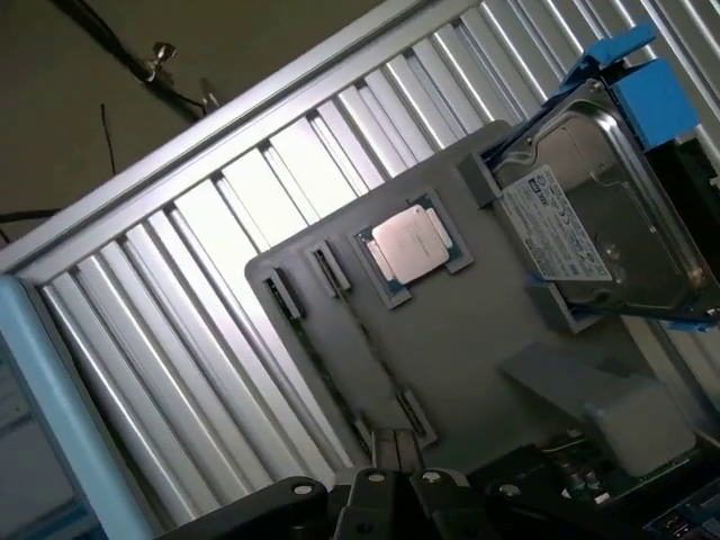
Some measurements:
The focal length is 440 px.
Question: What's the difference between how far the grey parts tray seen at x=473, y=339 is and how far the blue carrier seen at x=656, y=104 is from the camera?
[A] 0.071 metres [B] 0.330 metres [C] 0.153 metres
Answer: [C] 0.153 metres

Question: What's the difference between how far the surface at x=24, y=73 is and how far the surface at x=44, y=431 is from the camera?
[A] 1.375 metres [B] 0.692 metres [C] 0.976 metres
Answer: [C] 0.976 metres

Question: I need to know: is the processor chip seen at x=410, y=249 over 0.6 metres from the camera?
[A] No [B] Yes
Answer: [A] No

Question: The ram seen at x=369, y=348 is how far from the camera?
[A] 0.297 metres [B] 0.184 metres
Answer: [A] 0.297 metres

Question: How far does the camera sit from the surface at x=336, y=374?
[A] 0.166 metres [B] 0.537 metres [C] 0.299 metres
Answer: [C] 0.299 metres

